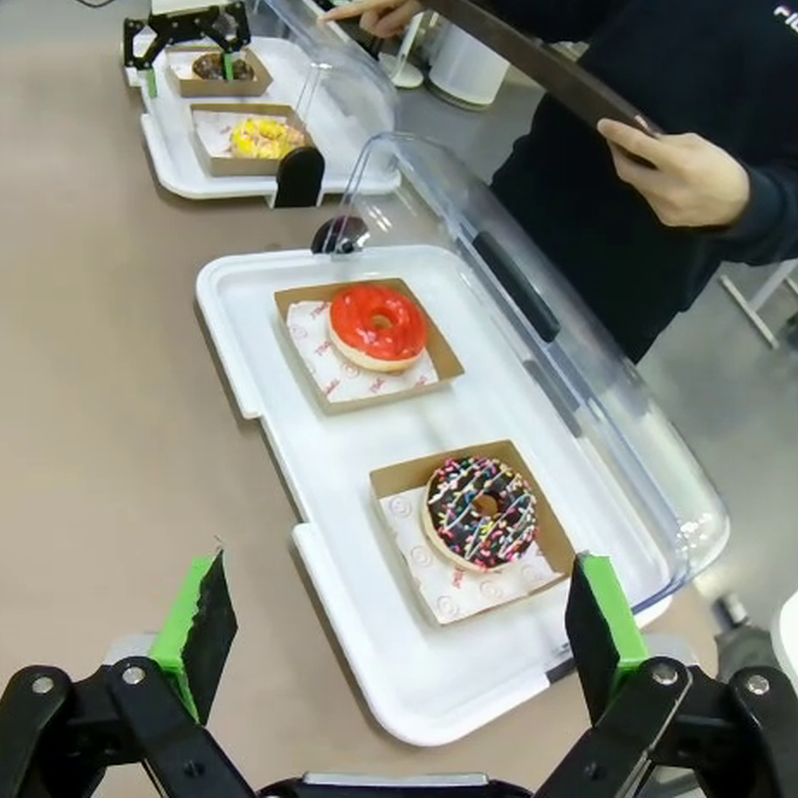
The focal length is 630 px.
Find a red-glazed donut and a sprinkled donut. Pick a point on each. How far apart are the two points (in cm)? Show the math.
Red-glazed donut: pixel (375, 327), depth ≈ 56.9 cm
Sprinkled donut: pixel (479, 508), depth ≈ 47.3 cm
Offset across the image ≈ 17.0 cm
Depth offset = 56.9 − 47.3 = 9.6 cm
Distance = √(offset across the image² + depth offset²) = √(17.0² + 9.6²) = 19.5 cm
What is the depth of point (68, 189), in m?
0.605
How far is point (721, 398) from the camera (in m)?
2.376
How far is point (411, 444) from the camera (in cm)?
53.1
